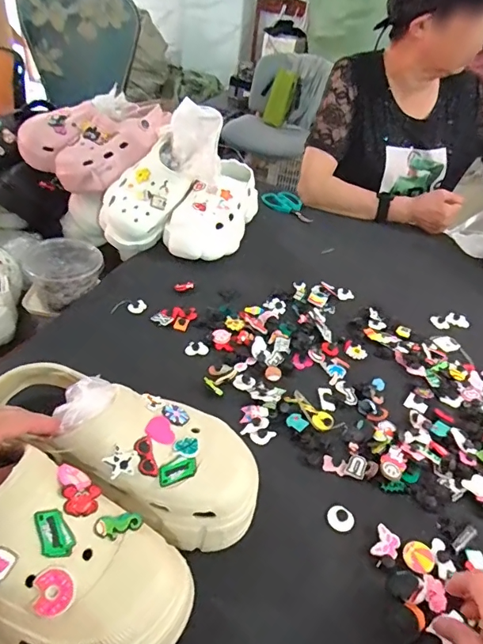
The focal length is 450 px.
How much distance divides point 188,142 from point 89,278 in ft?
0.94

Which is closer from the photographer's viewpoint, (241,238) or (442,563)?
(442,563)

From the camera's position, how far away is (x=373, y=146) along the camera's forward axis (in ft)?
3.27

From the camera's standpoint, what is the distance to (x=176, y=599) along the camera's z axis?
32.1cm

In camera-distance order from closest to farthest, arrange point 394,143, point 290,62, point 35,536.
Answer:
point 35,536 → point 394,143 → point 290,62

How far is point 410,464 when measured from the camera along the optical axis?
0.50 meters

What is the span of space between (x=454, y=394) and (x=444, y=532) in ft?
0.65

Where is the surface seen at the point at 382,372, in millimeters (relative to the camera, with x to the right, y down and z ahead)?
(191, 68, 607)

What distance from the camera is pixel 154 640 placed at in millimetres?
308

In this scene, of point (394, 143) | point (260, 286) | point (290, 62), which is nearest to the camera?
point (260, 286)

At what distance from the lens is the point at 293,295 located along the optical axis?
72.9 cm

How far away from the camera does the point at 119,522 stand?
336 millimetres

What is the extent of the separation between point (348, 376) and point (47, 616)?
423 millimetres

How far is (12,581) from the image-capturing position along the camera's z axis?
30.0 centimetres

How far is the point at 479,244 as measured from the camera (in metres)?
0.84

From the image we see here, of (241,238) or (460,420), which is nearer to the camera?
(460,420)

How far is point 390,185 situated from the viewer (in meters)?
1.03

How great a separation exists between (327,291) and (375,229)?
28.4 centimetres

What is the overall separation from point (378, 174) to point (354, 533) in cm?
82.2

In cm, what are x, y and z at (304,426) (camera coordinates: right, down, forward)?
(7.3, 12.0, 51.7)

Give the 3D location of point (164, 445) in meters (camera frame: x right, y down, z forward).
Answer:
(-0.067, 0.106, 0.386)

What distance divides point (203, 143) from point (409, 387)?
49.6 centimetres

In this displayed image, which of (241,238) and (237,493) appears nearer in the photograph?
(237,493)
